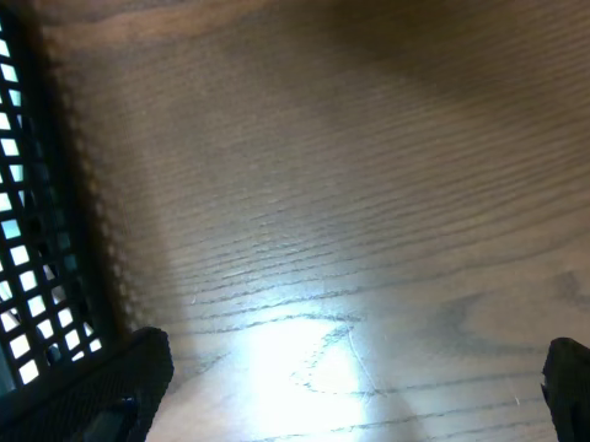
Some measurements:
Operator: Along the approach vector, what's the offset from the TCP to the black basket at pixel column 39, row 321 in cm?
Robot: 7.1
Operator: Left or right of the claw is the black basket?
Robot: left
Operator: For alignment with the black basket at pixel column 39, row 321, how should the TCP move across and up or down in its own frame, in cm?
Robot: 14.3 to the left and 4.6 down
